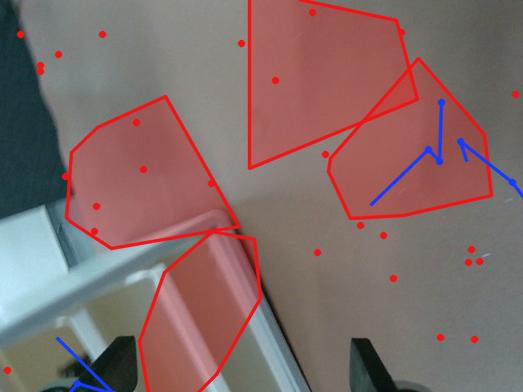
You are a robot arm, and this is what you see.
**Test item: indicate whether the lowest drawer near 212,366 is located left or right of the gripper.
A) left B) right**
A

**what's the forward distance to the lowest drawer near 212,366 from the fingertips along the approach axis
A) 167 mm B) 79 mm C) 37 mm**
A

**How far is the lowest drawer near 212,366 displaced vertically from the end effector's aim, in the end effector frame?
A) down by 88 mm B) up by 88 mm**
A

